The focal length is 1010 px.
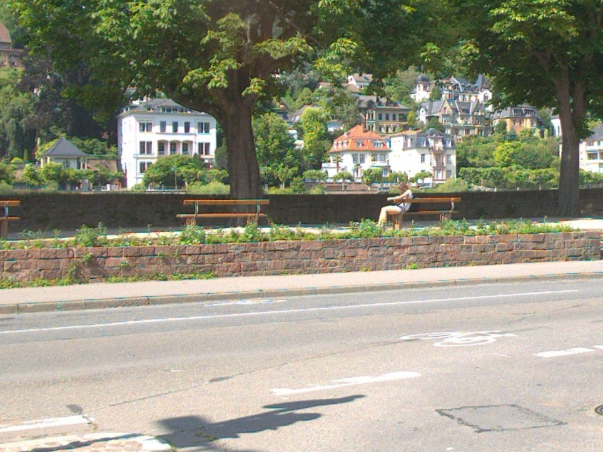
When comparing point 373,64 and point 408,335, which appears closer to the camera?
point 408,335

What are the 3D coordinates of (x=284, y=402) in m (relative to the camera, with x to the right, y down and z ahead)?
(-0.13, 1.31, 7.96)

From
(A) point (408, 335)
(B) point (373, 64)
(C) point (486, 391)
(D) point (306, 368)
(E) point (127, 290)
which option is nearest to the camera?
(C) point (486, 391)

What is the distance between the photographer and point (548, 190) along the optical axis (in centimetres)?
3636

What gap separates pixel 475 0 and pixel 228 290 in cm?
1607

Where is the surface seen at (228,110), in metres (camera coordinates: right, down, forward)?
(-1.97, -2.99, 27.94)

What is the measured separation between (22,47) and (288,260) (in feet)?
39.7

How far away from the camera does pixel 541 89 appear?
3680 cm

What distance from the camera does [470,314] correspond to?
13.0 metres

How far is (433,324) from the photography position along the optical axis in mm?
12295

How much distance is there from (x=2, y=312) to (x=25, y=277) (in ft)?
10.2

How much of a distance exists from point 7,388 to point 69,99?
23.1m

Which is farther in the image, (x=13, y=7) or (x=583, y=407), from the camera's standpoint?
(x=13, y=7)

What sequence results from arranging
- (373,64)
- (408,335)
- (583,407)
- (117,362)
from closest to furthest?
(583,407), (117,362), (408,335), (373,64)

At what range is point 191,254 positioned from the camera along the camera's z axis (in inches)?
799

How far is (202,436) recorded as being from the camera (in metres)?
6.92

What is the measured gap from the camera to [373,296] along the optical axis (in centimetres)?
1667

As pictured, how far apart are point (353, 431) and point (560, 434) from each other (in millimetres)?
1393

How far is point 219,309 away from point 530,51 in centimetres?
2174

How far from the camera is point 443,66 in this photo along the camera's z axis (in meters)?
28.3

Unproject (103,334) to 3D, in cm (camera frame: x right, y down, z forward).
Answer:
(-228, 120, 1209)

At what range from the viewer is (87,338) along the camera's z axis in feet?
38.7
